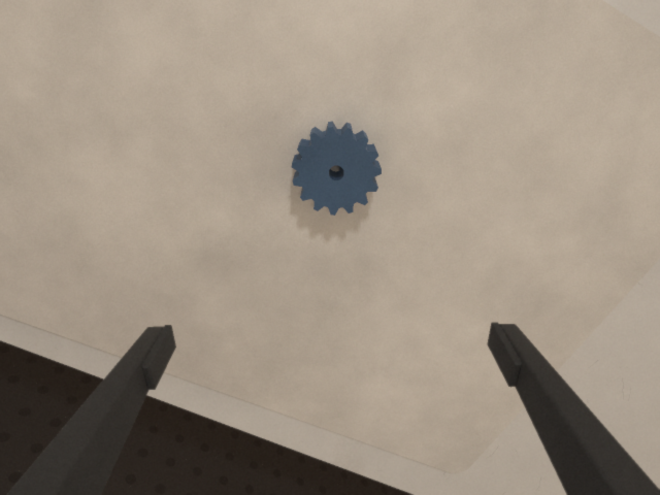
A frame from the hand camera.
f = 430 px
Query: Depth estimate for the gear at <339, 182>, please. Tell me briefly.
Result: I'd estimate 26.0 centimetres.
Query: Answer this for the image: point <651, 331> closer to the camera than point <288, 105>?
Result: No
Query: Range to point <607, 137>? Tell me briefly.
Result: 26.8 centimetres from the camera.
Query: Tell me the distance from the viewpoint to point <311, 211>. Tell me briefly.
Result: Looks like 29.0 centimetres.
